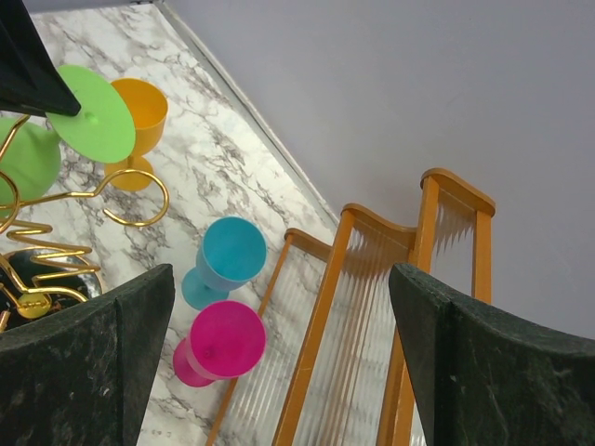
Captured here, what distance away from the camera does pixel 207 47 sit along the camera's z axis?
2.671 feet

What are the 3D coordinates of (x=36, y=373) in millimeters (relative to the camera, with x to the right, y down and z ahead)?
(-50, 28, 69)

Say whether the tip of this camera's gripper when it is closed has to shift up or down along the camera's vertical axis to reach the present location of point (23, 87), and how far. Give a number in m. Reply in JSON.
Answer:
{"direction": "up", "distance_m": 0.100}

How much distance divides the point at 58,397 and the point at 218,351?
427 mm

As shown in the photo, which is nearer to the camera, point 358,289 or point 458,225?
point 458,225

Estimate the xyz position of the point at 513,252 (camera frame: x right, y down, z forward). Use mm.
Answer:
(321, 41, 543)

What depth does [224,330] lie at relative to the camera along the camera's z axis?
0.459 metres

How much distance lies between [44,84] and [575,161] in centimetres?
54.1

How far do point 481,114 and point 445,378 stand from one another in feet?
1.584

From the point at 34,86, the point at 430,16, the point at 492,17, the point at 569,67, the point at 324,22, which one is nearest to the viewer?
the point at 34,86

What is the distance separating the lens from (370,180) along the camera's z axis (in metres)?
0.671

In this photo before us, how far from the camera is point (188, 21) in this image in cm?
82.2

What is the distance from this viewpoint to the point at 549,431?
2.45 inches

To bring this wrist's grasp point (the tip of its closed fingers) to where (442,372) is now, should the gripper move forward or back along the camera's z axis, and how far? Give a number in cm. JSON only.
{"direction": "back", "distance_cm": 5.0}

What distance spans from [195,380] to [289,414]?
6.72 inches

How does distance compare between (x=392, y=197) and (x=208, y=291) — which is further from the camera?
(x=392, y=197)

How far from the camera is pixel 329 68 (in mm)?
623

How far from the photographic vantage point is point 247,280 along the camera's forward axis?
431mm

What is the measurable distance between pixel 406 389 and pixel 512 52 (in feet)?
1.326

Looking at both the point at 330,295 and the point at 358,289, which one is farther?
the point at 358,289

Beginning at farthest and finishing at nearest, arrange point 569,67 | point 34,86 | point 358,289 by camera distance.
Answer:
1. point 358,289
2. point 569,67
3. point 34,86

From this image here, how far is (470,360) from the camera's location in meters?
0.083

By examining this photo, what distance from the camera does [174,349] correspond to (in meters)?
0.518

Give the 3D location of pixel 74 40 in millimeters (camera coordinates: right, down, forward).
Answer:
(-418, -343, 673)

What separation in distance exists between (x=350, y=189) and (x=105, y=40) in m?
0.558

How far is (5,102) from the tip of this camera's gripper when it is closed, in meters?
0.203

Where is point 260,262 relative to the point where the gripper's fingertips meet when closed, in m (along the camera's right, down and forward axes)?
(-0.041, 0.029, 0.311)
